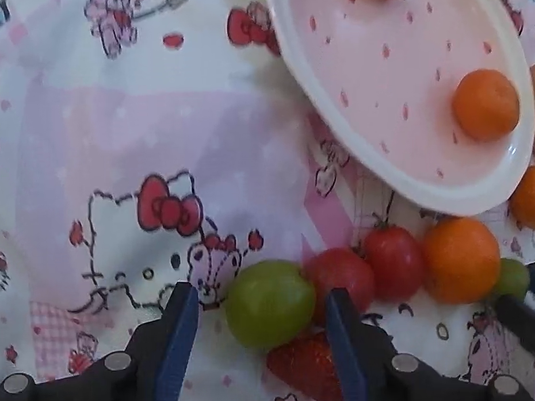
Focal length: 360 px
From the camera's perspective, is 'to the right of the green fruit at pixel (268, 304)' a wrong description of where the orange fruit at pixel (460, 247) is? -> no
Scanning the photo from the right edge inward, does the orange fruit at pixel (460, 247) show up later than the green fruit at pixel (268, 304)? -> no
To fix the centring error on the plate at pixel (380, 68), should the camera be rotated left or right? -> right
